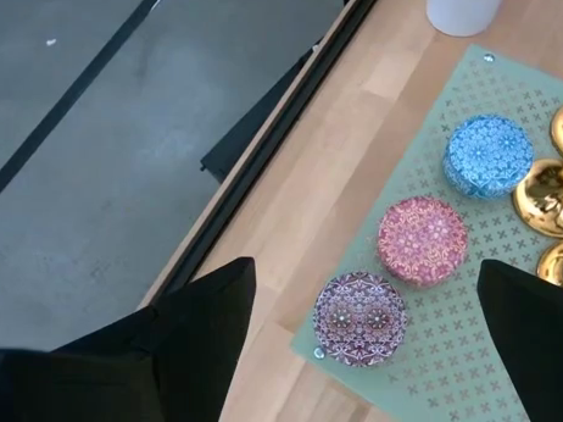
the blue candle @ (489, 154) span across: 6.6 cm
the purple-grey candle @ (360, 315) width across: 6.2 cm
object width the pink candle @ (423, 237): 6.2 cm
